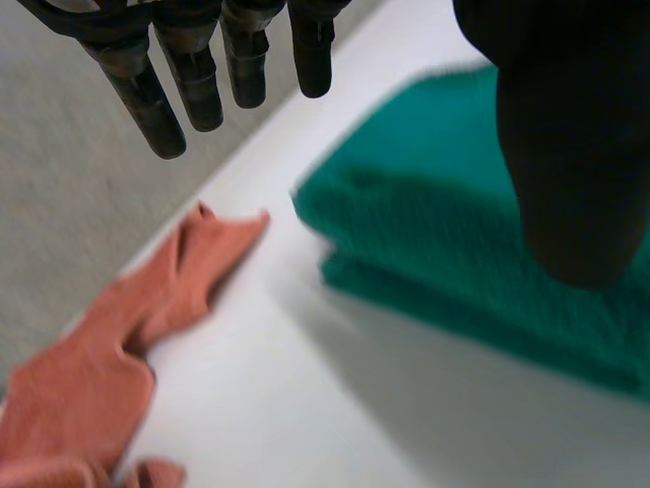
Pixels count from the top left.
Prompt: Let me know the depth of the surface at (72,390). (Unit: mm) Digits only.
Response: 387

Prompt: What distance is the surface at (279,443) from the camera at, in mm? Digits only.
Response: 211

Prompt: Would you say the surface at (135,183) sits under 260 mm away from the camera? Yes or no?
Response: No

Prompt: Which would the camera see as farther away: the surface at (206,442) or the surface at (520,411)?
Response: surface at (206,442)

